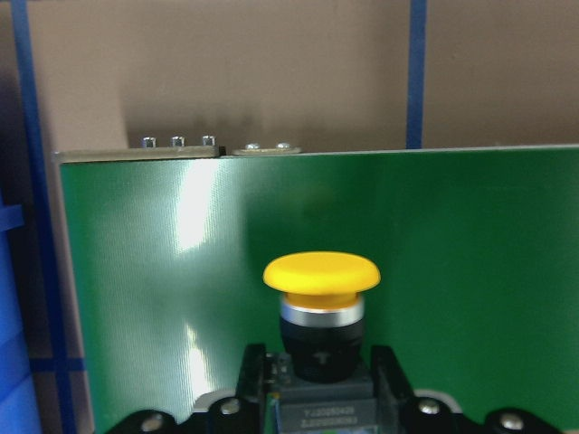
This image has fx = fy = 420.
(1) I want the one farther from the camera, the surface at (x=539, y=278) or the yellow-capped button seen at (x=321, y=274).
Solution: That would be the surface at (x=539, y=278).
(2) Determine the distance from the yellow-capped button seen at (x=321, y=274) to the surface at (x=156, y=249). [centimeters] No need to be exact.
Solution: That's roughly 10 cm.
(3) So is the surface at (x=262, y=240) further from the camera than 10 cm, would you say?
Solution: Yep
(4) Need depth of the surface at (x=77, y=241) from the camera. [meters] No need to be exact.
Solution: Roughly 0.20 m.
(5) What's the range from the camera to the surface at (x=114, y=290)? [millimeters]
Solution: Somewhere near 208 mm.
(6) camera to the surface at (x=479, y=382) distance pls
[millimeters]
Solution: About 218 mm from the camera.
